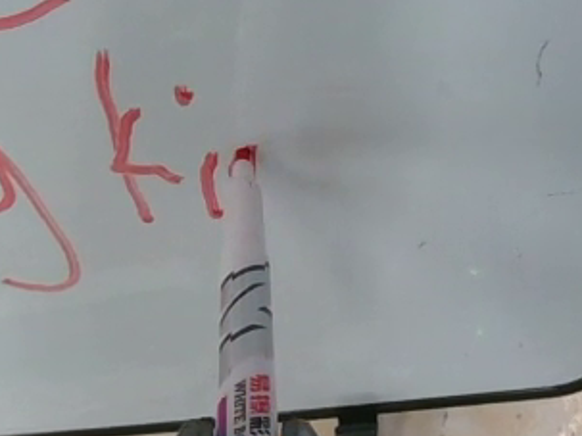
quick check: the spot at pixel 331,277 or the spot at pixel 56,77 closer to cam? Answer in a sentence.
It's the spot at pixel 56,77.

Need depth of the spot at pixel 329,164 from the camera. (in centimeters) No need to be exact. Answer in a sentence.
That's 18 cm.

Could you estimate how far the spot at pixel 200,379 is from the camera in centimeters? No need to be exact. Tell me briefly.
25 cm, roughly.

Depth reading at the spot at pixel 120,18 in centimeters? No need to be exact. Tell me briefly.
Looks like 16 cm.

The spot at pixel 473,242 vs the spot at pixel 527,24: is the first one nearer the camera? Write 1 for yes and 0 for no.
0

how far apart the spot at pixel 527,24 and the spot at pixel 56,77
(in centimeters) No need to be exact. Tell me briefly.
approx 9 cm

